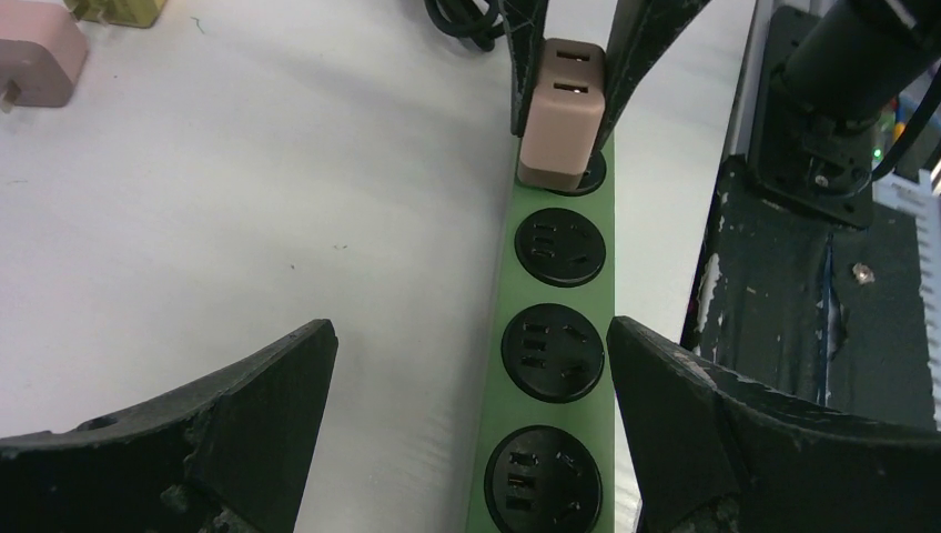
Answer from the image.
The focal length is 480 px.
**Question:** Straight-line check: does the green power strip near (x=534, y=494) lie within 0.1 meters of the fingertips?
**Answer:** Yes

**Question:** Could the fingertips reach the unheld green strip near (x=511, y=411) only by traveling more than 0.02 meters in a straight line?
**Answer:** Yes

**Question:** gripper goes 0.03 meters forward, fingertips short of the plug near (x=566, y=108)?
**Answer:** Yes

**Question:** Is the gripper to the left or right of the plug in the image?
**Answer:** Left

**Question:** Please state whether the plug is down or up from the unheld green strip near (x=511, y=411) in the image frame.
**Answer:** Up

